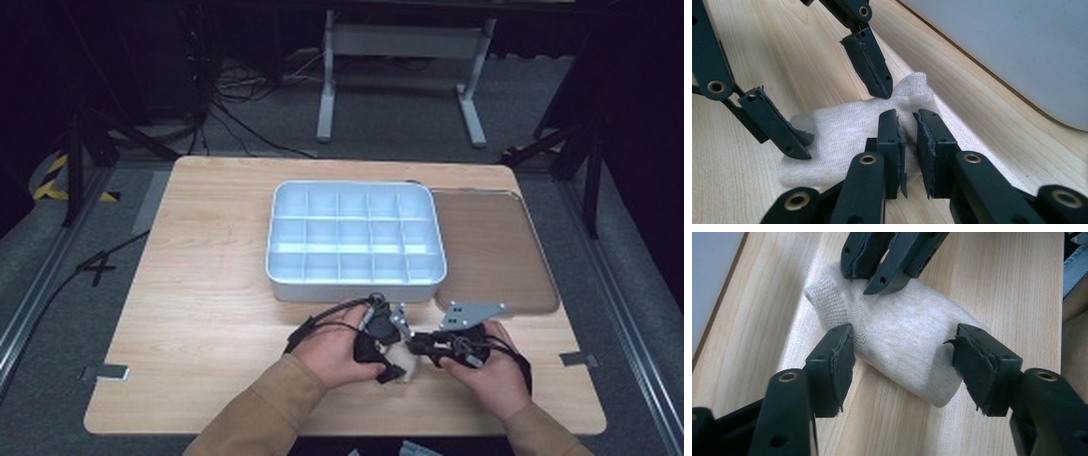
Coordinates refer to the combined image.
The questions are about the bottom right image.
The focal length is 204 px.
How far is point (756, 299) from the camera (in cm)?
12.5
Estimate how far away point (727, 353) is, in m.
0.118
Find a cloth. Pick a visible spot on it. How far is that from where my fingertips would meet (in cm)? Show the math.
Where the fingertips would meet: pixel (899, 335), depth ≈ 10.8 cm
Cloth: pixel (907, 339), depth ≈ 9.9 cm
Forward = object depth - fingertip depth = 9.9 - 10.8 = -0.9 cm
Right of the fingertips ≈ 0.4 cm
Down from the fingertips ≈ 0.3 cm
Distance = √(forward² + right² + down²) = √((-0.9)² + 0.4² + 0.3²) = 1.0 cm
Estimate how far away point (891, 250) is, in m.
0.083
